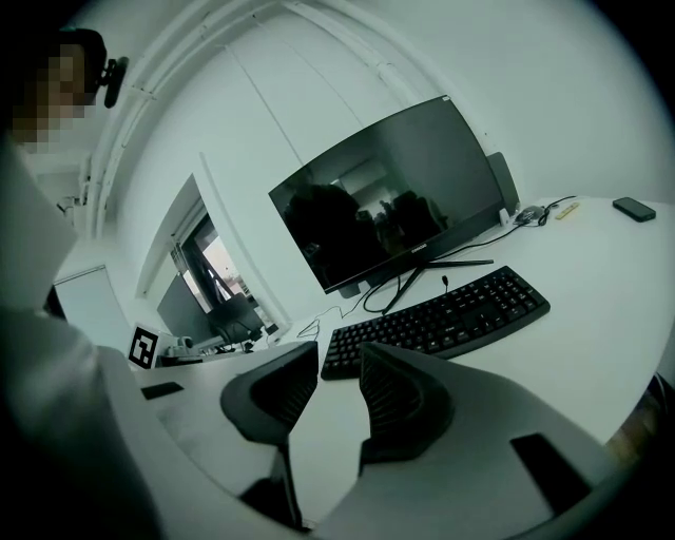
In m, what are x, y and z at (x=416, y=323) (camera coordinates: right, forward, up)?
(0.152, 0.281, -0.113)

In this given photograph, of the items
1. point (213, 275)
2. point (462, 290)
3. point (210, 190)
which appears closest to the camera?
point (462, 290)

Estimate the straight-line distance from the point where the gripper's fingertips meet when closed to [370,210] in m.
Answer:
0.38

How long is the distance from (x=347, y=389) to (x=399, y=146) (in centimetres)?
57.6

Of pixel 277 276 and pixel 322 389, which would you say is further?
pixel 277 276

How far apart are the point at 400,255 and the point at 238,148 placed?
92.0 cm

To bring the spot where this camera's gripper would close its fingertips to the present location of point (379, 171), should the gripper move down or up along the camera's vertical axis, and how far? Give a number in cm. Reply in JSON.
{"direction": "up", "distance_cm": 30.0}

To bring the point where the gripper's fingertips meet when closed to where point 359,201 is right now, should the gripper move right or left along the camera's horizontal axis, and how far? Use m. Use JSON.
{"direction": "right", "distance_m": 0.065}

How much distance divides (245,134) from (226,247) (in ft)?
1.99

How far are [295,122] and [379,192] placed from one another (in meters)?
0.58

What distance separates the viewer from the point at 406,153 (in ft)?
1.16

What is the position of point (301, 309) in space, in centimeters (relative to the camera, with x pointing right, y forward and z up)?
(-18.4, 77.9, -22.7)

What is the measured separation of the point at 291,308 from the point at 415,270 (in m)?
0.61

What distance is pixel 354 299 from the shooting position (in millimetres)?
614

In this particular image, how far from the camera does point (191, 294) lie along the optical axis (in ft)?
1.81

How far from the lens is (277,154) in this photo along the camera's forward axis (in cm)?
62.6

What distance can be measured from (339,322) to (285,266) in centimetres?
38.6

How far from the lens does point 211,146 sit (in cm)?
65.3

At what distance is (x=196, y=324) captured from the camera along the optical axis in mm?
606

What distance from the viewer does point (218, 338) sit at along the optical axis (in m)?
0.59

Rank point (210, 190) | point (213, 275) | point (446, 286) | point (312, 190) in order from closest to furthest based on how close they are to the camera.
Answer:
1. point (446, 286)
2. point (312, 190)
3. point (210, 190)
4. point (213, 275)

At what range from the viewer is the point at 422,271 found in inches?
19.84

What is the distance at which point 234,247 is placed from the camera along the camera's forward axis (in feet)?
2.47

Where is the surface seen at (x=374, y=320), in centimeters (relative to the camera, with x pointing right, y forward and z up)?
(8.9, 36.2, -13.2)

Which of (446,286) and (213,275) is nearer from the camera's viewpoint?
(446,286)

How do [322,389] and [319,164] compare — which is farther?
[319,164]

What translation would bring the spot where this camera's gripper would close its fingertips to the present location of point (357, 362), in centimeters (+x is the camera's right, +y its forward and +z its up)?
(4.5, 17.2, -13.5)
